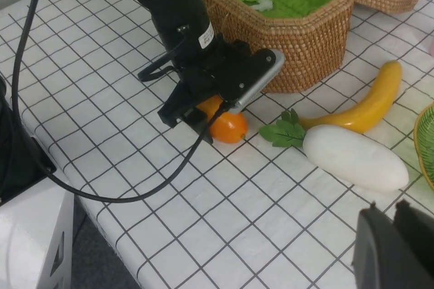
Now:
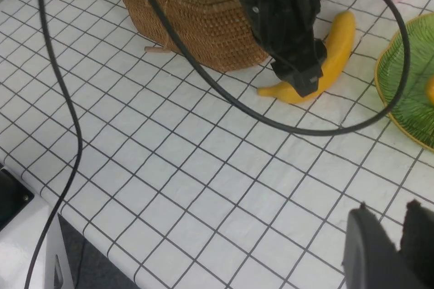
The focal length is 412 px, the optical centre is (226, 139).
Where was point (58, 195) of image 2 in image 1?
[81, 173]
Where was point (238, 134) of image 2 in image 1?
[267, 154]
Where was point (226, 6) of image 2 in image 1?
[283, 31]
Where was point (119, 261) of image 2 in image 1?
[127, 251]
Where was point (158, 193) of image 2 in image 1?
[178, 194]
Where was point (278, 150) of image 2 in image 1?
[304, 179]
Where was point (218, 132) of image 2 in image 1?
[248, 148]
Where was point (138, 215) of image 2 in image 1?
[154, 210]
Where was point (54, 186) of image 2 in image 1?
[79, 165]
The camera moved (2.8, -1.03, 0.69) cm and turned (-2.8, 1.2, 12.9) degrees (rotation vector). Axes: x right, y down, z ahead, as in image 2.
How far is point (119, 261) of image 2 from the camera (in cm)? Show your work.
Same point in image 1: (127, 251)
Lens distortion: small
Without the rotation = (127, 251) rotated by (2.8, -1.2, -12.9) degrees = (144, 250)
Shift in x = 144 - 119 = 25 px
Pixels from centre = 144 - 226 = -82 px
Depth = (focal length * move right - pixels from centre * move ahead) / shift = (412 * 2.8 - (-82) * 0.69) / 25 = (1153.6 - (-56.58)) / 25 = 1210.18 / 25 = 48.4 cm
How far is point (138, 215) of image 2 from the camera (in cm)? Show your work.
Same point in image 1: (154, 210)
Lens distortion: small
Without the rotation = (154, 210) rotated by (2.8, -1.2, -12.9) degrees = (161, 205)
Shift in x = 161 - 138 = 23 px
Pixels from centre = 161 - 226 = -65 px
Depth = (focal length * move right - pixels from centre * move ahead) / shift = (412 * 2.8 - (-65) * 0.69) / 23 = (1153.6 - (-44.85)) / 23 = 1198.45 / 23 = 52.1 cm
